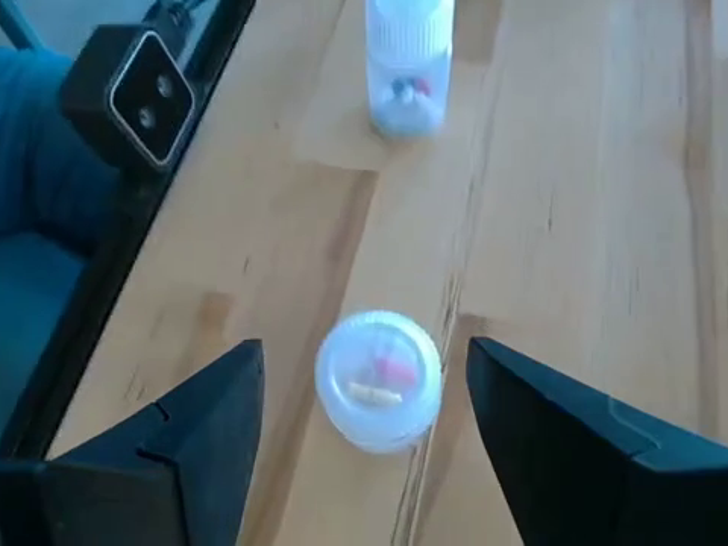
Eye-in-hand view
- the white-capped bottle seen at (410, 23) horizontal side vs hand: Right
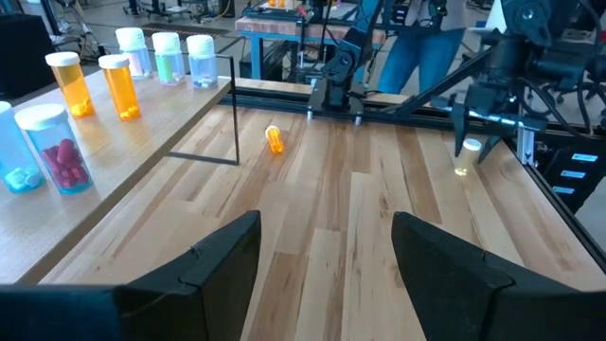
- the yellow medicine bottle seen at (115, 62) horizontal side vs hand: Left
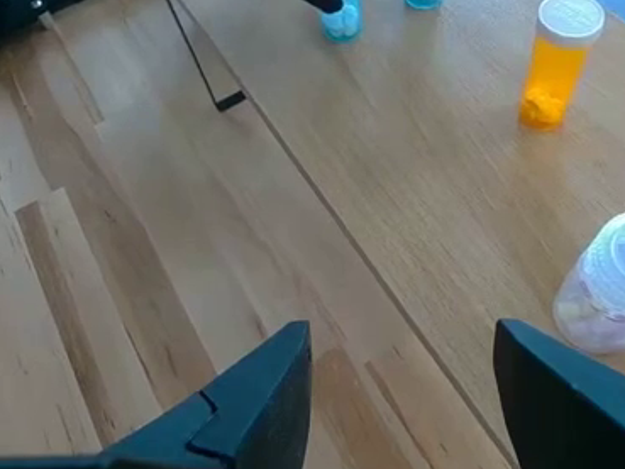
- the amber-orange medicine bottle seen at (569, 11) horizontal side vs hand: Right
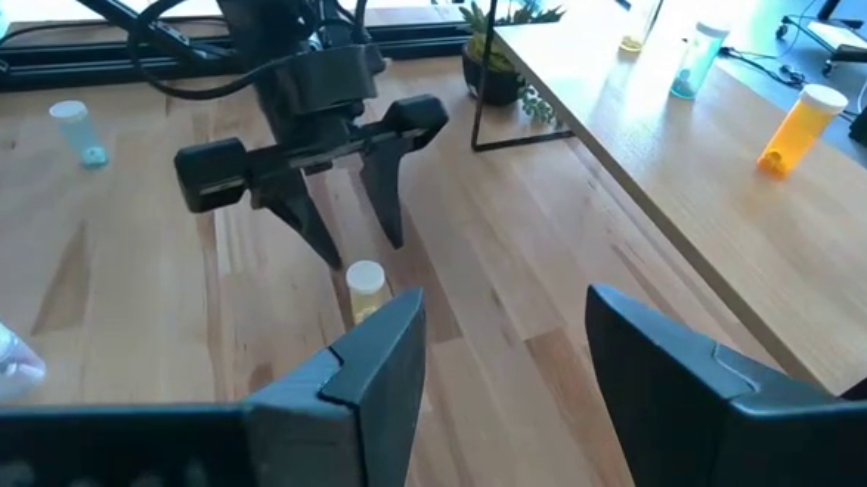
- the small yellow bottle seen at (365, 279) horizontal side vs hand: Left
